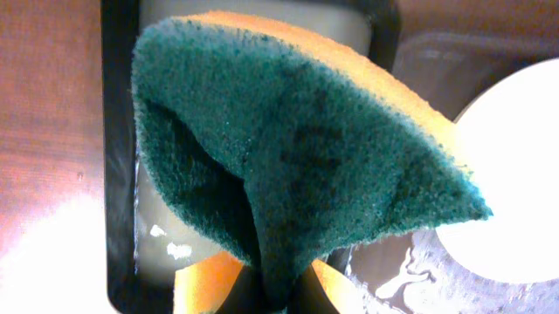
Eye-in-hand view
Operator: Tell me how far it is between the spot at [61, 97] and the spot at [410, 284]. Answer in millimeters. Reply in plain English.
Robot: roughly 351 millimeters
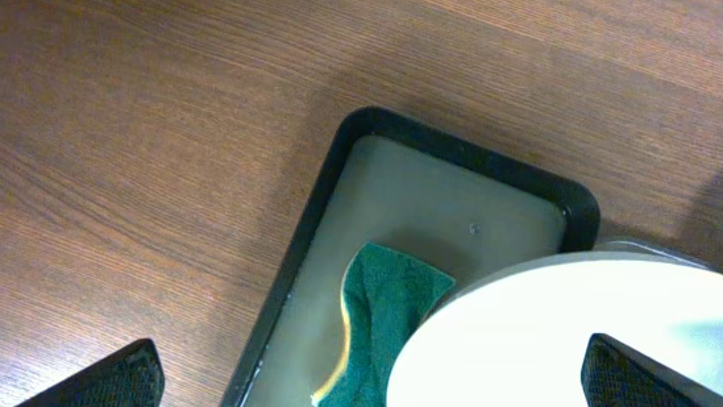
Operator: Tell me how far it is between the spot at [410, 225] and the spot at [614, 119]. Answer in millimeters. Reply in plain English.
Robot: roughly 187 millimeters
